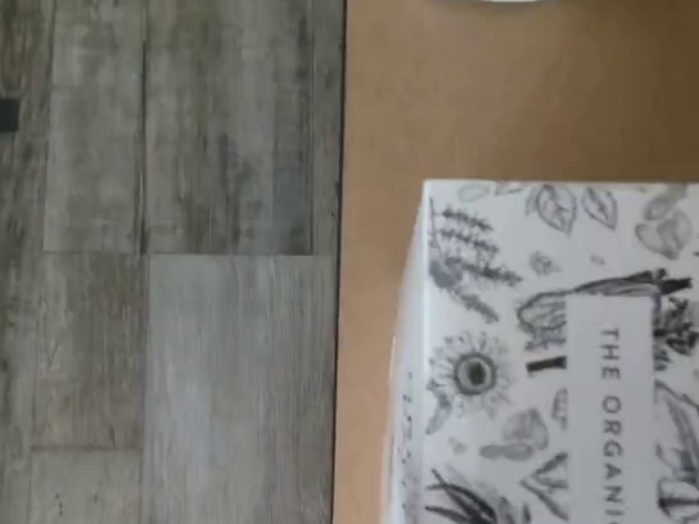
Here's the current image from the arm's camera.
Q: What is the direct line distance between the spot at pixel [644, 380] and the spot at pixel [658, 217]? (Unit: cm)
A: Approximately 2.9 centimeters
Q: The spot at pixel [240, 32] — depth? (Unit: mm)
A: Approximately 413 millimeters
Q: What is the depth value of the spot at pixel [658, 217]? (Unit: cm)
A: Approximately 13.5 centimeters
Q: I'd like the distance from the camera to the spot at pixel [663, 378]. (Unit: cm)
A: Approximately 12.9 centimeters
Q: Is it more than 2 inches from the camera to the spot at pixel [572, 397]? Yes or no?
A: Yes
